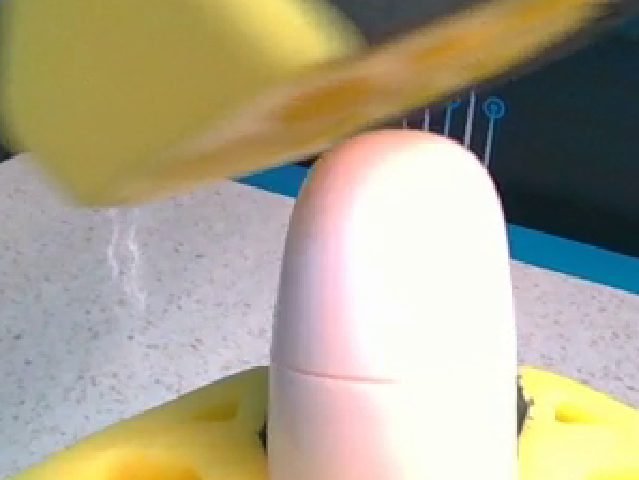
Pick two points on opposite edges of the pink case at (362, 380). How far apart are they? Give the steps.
True span ≈ 2.0 cm
Endpoints: (271, 380), (515, 380)
Span in pixels = 515 - 271 = 244 px
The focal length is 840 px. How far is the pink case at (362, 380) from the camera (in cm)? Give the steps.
Distance from the camera = focal length · true span / span in pixels = 840 · 2.0 / 244 = 6.9 cm
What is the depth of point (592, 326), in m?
0.556
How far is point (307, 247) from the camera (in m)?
0.070
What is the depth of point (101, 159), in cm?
7.6
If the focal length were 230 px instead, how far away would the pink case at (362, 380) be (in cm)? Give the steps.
Distance from the camera = focal length · true span / span in pixels = 230 · 2.0 / 244 = 1.9 cm
